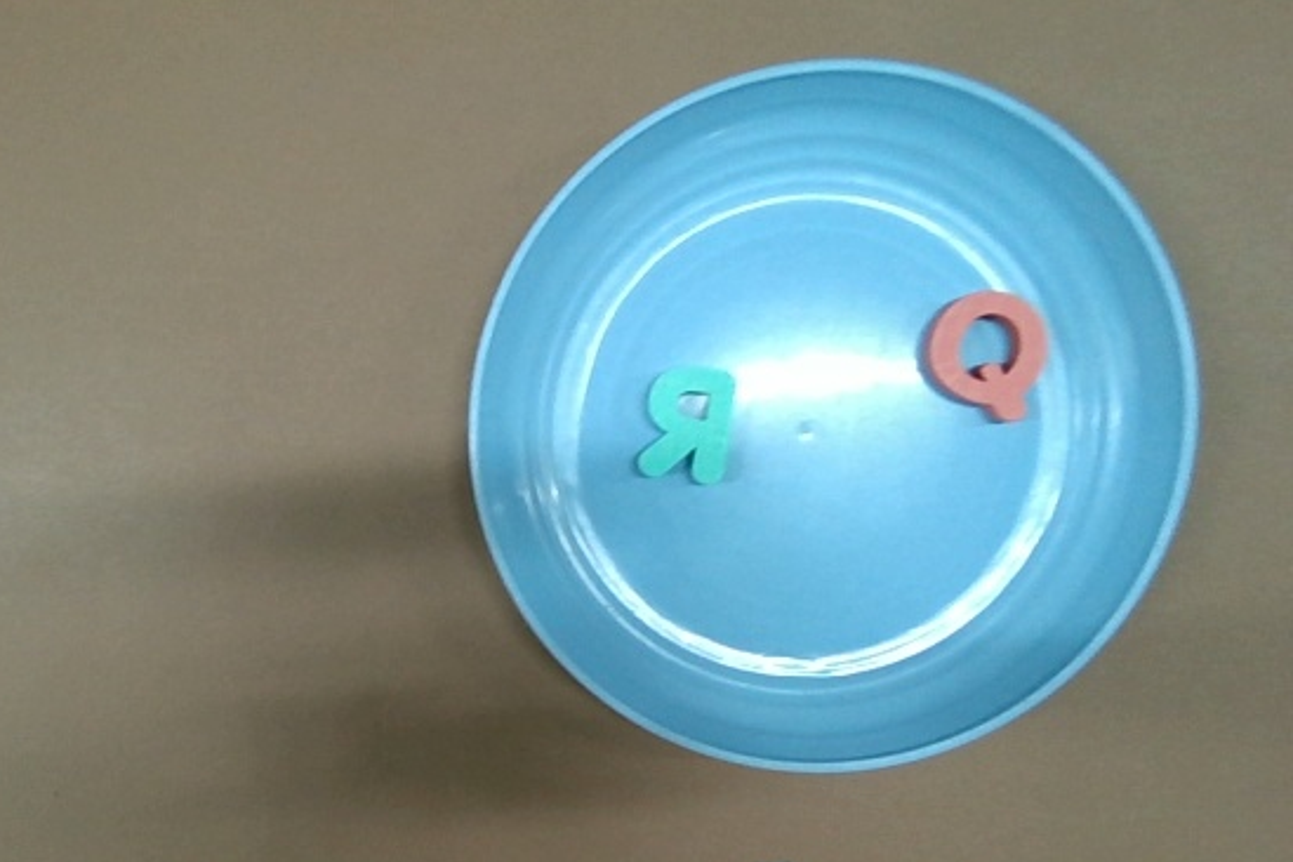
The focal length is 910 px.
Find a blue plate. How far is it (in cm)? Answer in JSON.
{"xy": [846, 592], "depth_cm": 27.6}
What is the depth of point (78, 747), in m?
0.319
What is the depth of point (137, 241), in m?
0.294
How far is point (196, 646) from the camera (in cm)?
30.9
